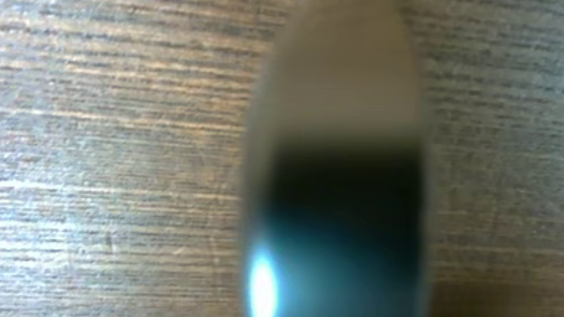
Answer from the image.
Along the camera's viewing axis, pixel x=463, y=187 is 95 millimetres out.
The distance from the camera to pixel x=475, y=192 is 96 millimetres.
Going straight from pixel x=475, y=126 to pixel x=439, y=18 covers 23 millimetres.
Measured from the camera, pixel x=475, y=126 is 90 millimetres away.
